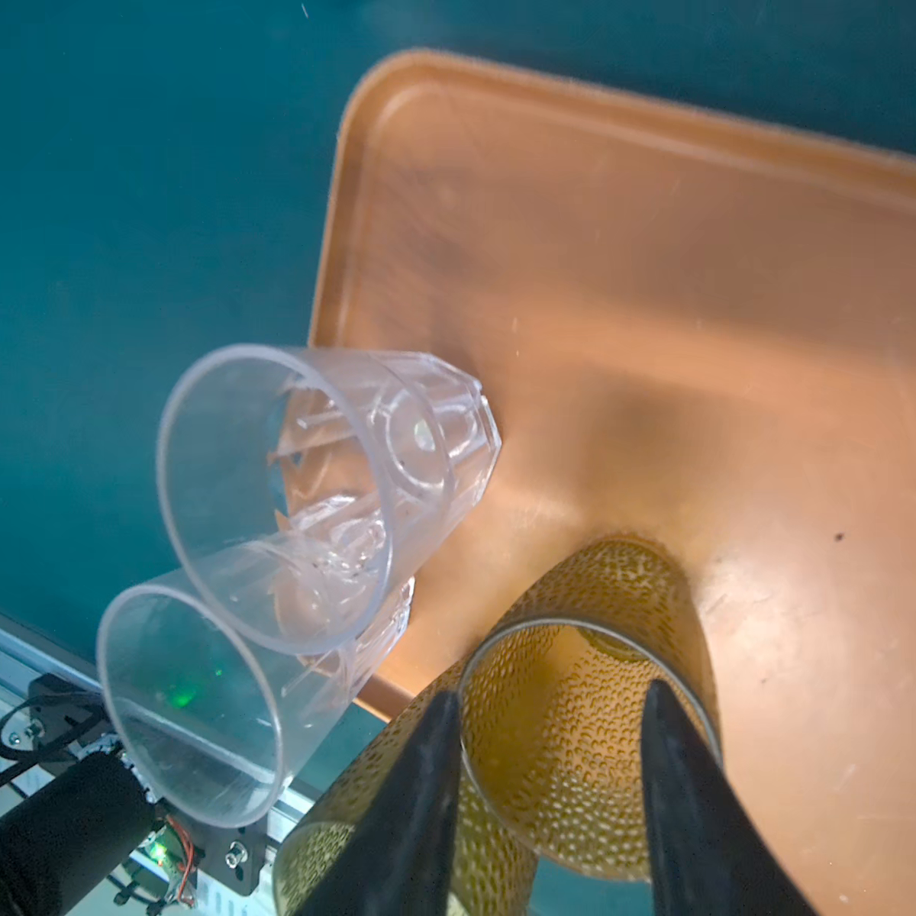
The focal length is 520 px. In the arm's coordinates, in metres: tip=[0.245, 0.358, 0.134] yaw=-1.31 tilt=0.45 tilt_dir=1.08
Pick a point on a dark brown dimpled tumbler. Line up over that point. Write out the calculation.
Dark brown dimpled tumbler: at (626, 586)
Going straight down, the gripper lands at: (592, 582)
Gap right in the picture ~ 0.007 m
Gap up in the picture ~ -0.007 m
Picture right, in the arm's axes = (cos(yaw), sin(yaw)) = (cos(-1.31), sin(-1.31)) = (0.258, -0.966)
Picture up, in the arm's axes = (-sin(yaw), cos(yaw)) = (0.966, 0.258)
Move = gap right * picture right + gap up * picture up = 0.007 * (0.258, -0.966) + (-0.007) * (0.966, 0.258) = (-0.005, -0.009) m
Target = tip + move = (0.245, 0.358) + (-0.005, -0.009) = (0.240, 0.349) m
Length of the move = sqrt((-0.005)**2 + (-0.009)**2) = 0.010 m
Lined up to begin with (within 0.02 m)? 0.010 < 0.02, so yes
